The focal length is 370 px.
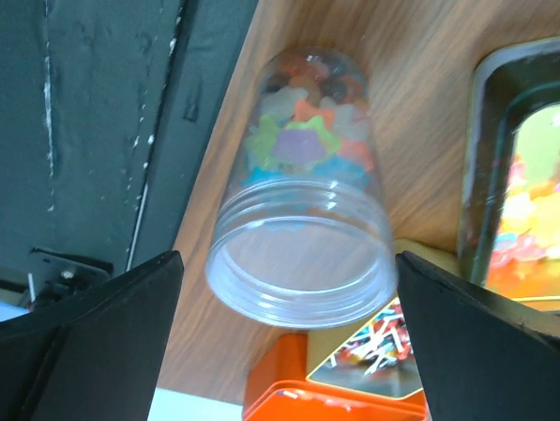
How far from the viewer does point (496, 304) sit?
0.287 feet

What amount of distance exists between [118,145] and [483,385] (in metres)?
0.236

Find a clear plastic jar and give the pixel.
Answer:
(301, 216)

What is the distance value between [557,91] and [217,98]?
0.560 ft

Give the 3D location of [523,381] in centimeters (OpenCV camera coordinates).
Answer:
(4.5, 3.1, 6.6)

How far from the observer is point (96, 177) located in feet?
0.866

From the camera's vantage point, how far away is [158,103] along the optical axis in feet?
0.716

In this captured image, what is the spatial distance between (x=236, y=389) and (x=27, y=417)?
556mm

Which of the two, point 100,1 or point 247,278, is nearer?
point 247,278

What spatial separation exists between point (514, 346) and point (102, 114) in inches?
9.23

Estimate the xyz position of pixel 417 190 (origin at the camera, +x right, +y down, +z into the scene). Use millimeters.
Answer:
(94, -14, 248)

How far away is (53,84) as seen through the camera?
0.213 meters

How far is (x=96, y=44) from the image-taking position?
194 millimetres

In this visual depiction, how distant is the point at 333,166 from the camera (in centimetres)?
13.0

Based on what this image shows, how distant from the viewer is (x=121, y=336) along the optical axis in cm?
9.8

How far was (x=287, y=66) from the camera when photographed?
177 mm

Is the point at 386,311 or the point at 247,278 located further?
the point at 386,311

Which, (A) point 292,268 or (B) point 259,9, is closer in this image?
(A) point 292,268
